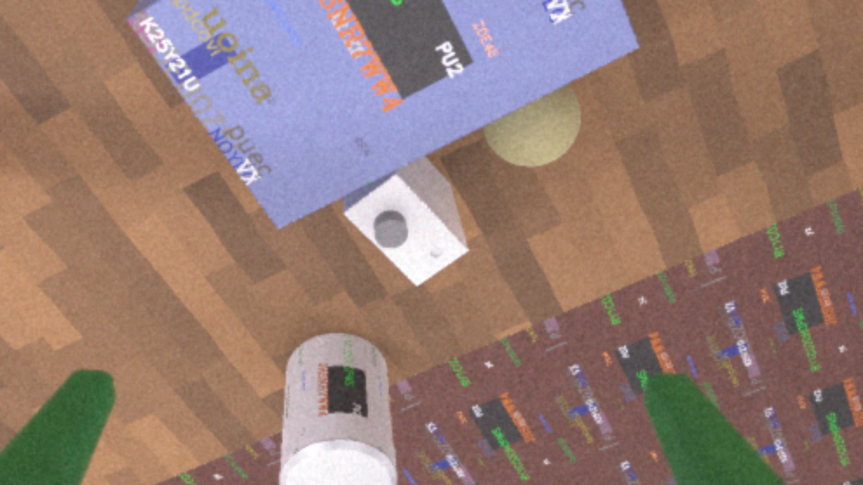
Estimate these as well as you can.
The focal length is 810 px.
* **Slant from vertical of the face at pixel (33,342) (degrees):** 90
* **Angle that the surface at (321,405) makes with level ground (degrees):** 90
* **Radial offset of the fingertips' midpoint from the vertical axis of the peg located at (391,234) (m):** 0.143
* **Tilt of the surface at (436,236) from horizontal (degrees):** 1
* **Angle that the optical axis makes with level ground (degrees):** 56
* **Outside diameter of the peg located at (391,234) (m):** 0.019
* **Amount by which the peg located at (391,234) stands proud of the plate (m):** 0.010
